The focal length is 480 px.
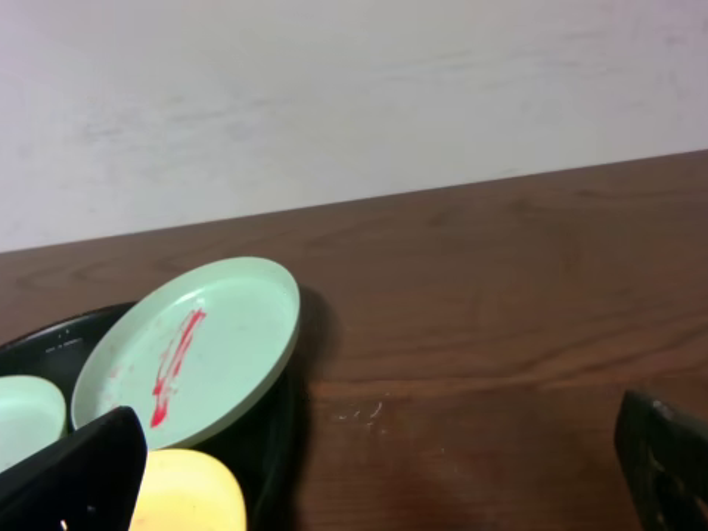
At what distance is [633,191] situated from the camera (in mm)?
509

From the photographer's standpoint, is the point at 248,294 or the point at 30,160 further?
the point at 30,160

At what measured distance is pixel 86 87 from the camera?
1.884 ft

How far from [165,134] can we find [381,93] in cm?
27.1

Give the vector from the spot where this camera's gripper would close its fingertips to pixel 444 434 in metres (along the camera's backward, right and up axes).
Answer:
(-0.199, 0.054, -0.070)

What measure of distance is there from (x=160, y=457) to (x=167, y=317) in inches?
6.26

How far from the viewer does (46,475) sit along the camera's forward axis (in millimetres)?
70

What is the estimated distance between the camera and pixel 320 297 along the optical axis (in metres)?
0.452

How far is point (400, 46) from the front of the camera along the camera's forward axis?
53.2 cm

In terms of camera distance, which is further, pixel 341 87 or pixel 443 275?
pixel 341 87

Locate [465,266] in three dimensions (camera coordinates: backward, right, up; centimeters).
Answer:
(-44.9, 10.5, -0.1)

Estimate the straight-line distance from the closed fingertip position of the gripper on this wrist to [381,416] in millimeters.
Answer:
230

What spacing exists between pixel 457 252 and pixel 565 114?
240mm

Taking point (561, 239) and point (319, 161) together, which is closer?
point (561, 239)

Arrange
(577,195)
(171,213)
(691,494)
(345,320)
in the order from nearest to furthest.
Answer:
(691,494) < (345,320) < (577,195) < (171,213)

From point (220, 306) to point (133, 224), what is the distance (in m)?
0.329

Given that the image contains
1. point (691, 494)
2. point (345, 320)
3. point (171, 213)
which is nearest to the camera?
point (691, 494)

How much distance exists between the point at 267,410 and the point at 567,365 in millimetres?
206

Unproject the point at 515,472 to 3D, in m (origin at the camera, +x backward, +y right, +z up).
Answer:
(-0.262, 0.090, -0.115)

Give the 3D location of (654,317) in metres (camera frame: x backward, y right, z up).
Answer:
(-0.342, 0.219, -0.038)

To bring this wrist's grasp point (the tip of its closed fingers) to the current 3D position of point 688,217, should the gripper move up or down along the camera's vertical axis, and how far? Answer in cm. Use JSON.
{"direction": "up", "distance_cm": 8.0}

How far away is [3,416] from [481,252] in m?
0.429

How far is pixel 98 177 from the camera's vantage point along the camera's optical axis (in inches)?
25.01

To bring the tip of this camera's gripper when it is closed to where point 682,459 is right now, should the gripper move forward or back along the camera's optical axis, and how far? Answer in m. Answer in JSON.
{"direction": "back", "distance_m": 0.021}

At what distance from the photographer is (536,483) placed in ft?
0.832

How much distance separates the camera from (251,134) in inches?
23.27

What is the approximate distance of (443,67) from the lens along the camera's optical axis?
54.1 centimetres
